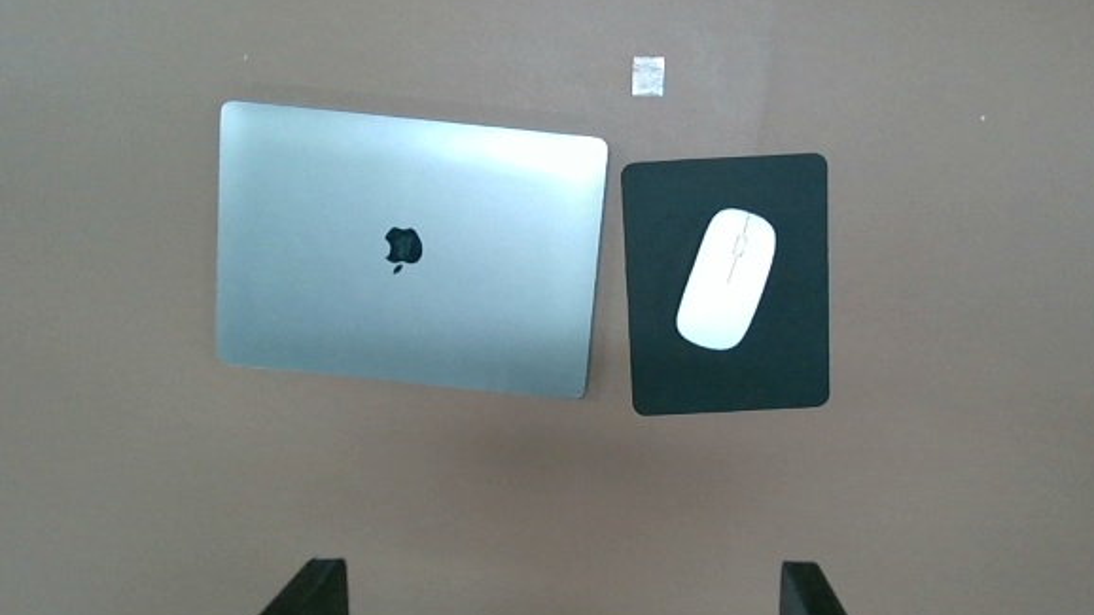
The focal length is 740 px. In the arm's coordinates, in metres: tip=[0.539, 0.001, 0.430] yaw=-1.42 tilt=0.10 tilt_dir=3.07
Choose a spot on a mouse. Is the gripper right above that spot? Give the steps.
Mouse: at (729, 273)
Where the gripper would land: (610, 281)
Offset right in the picture ≈ 0.097 m
Offset up in the picture ≈ 0.005 m
Picture right, in the arm's axes = (cos(yaw), sin(yaw)) = (cos(-1.42), sin(-1.42)) = (0.150, -0.989)
Picture up, in the arm's axes = (-sin(yaw), cos(yaw)) = (0.989, 0.150)
Move = offset right × picture right + offset up × picture up = 0.097 × (0.150, -0.989) + 0.005 × (0.989, 0.150) = (0.019, -0.095) m
Target = tip + move = (0.539, 0.001) + (0.019, -0.095) = (0.558, -0.094) m
Distance to move = √(0.019² + (-0.095)²) = 0.097 m
Lined up (within 0.02 m)? 0.097 ≥ 0.02, so no
